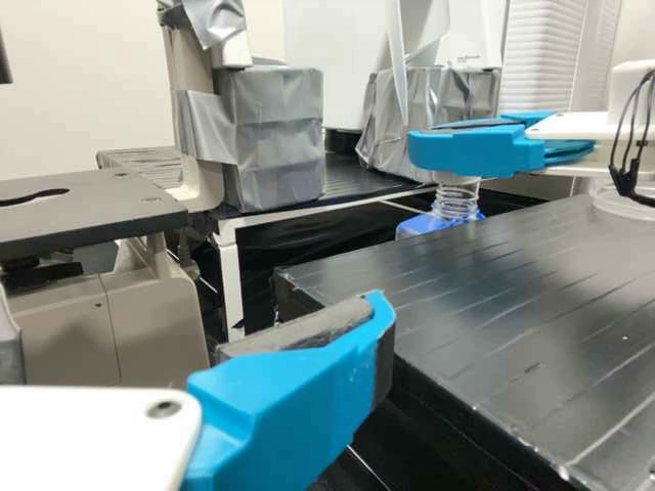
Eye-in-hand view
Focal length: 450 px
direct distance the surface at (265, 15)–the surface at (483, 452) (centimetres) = 97.3
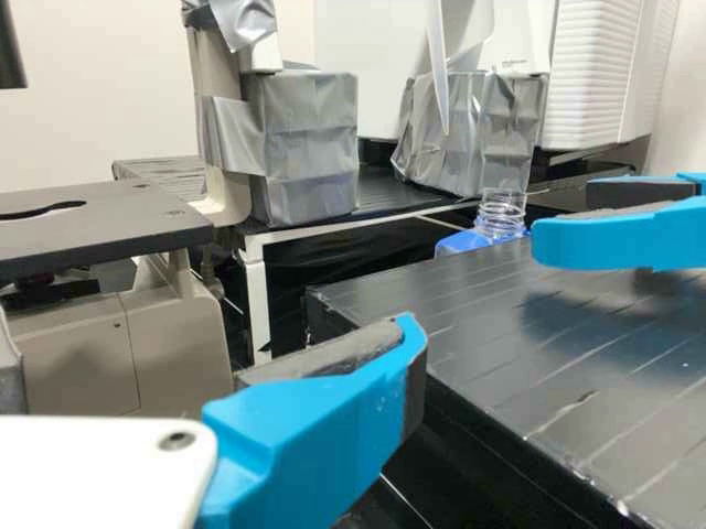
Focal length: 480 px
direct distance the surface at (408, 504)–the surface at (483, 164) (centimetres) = 32.0
